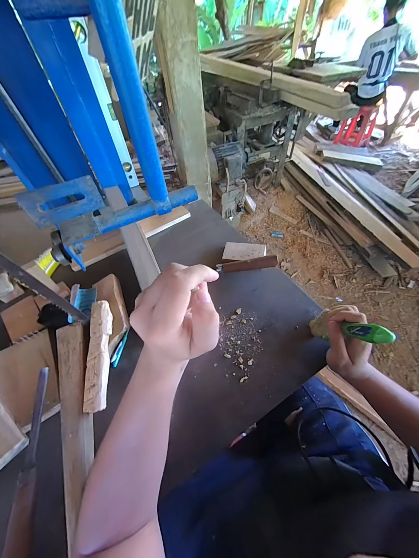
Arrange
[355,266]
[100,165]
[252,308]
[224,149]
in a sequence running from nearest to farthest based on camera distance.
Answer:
1. [252,308]
2. [100,165]
3. [224,149]
4. [355,266]

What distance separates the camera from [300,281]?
1.403 metres

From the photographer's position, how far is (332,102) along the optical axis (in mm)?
1048

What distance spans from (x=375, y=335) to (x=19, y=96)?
913 millimetres

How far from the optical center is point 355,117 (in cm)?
197.8

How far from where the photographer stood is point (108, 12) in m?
0.183

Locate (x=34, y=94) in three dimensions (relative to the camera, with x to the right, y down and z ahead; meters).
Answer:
(-0.453, -0.479, 0.526)

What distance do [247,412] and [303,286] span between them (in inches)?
47.07

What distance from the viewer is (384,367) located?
1044 millimetres

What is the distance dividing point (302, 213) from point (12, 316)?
1.870 metres

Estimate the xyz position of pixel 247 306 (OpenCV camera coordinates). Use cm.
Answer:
(9.0, 6.4, 47.8)

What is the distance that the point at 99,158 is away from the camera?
636 millimetres

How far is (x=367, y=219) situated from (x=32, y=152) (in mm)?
1825

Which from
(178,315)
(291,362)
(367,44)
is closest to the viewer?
(178,315)

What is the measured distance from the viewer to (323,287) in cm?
133.9

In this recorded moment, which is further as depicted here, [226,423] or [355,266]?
[355,266]

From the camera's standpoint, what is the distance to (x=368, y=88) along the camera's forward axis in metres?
1.786

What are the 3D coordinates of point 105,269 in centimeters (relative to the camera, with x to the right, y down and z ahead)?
(-26.8, -2.4, 52.2)

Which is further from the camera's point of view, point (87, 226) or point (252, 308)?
point (252, 308)

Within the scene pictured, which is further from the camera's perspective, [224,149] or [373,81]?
[373,81]

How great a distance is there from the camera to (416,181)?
1743 millimetres

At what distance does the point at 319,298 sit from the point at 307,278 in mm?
153

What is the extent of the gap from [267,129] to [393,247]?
1217 mm
